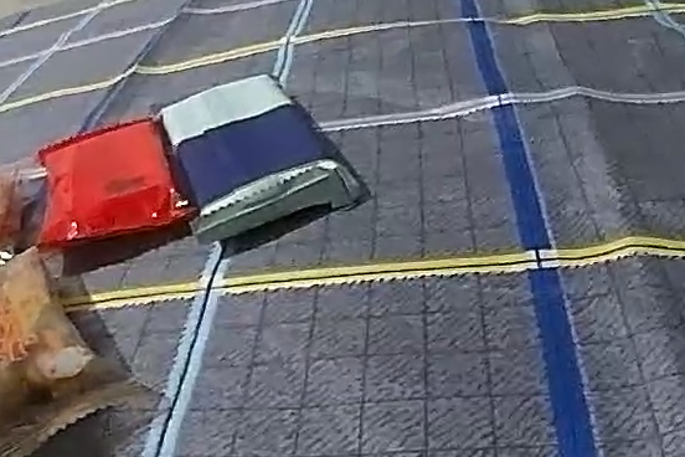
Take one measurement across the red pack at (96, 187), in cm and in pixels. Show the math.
Physical span ≈ 5.4 cm
Opposite edges: (46, 201), (172, 167)
Apparent span = √((172 - 46)² + (201 - 167)²) = 131 px
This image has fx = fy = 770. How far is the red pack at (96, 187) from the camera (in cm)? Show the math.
Distance = focal length · physical span / apparent span = 770 · 5.4 / 131 = 31.7 cm
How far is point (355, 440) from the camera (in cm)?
18.4
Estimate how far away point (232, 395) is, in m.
0.208
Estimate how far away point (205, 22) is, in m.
0.495
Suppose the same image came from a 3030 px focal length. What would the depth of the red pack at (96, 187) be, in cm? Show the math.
Distance = focal length · physical span / apparent span = 3030 · 5.4 / 131 = 124.9 cm
